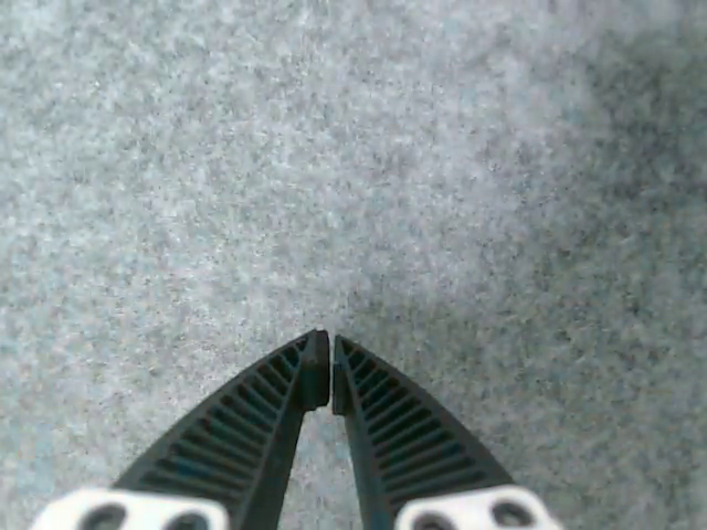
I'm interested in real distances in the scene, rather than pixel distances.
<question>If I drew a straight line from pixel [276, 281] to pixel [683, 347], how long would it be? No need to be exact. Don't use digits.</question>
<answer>eleven centimetres</answer>
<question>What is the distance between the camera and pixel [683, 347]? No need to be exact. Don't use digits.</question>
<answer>thirteen centimetres</answer>
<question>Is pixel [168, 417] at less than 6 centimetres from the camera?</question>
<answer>nope</answer>
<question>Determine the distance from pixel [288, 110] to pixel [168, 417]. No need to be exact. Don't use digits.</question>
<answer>nine centimetres</answer>
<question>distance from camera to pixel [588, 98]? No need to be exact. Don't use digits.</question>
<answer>fourteen centimetres</answer>
